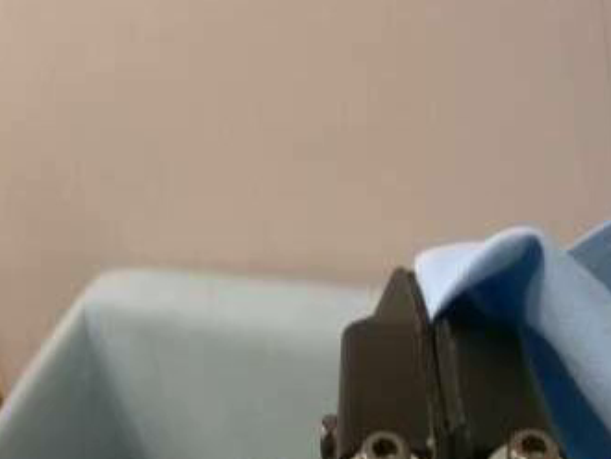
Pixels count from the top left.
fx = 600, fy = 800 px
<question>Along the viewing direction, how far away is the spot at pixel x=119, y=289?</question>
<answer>The camera is separated from the spot at pixel x=119, y=289 by 131.0 centimeters.</answer>
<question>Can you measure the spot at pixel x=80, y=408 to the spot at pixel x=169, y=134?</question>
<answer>distance from the spot at pixel x=80, y=408 to the spot at pixel x=169, y=134 is roughly 56.1 centimeters</answer>
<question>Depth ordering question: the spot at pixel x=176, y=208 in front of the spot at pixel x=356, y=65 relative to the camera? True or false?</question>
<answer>false</answer>
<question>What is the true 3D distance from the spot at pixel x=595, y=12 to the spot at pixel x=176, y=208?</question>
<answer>The spot at pixel x=595, y=12 and the spot at pixel x=176, y=208 sit about 86.4 centimeters from each other.</answer>
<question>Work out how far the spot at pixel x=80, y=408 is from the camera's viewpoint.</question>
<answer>The distance between the lens and the spot at pixel x=80, y=408 is 140.1 centimeters.</answer>
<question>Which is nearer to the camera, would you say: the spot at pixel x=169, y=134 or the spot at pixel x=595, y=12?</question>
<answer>Comparing the spot at pixel x=169, y=134 with the spot at pixel x=595, y=12, the nearer to the camera is the spot at pixel x=595, y=12.</answer>
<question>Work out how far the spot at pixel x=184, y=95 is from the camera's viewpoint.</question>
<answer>From the lens, the spot at pixel x=184, y=95 is about 109.6 centimeters away.</answer>
